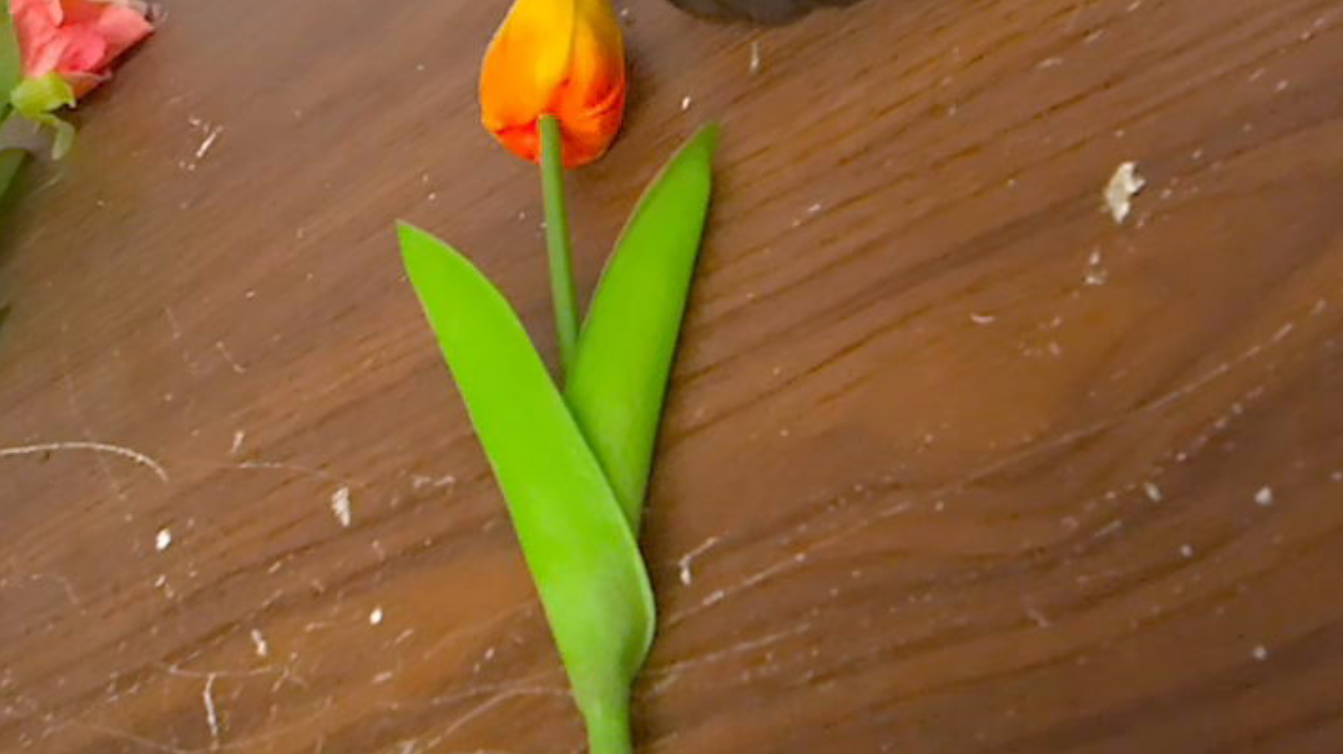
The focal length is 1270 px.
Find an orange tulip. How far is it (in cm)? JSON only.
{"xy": [555, 53], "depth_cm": 28.3}
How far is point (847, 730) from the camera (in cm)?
19.2
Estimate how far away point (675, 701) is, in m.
0.211
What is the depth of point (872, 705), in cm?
19.2
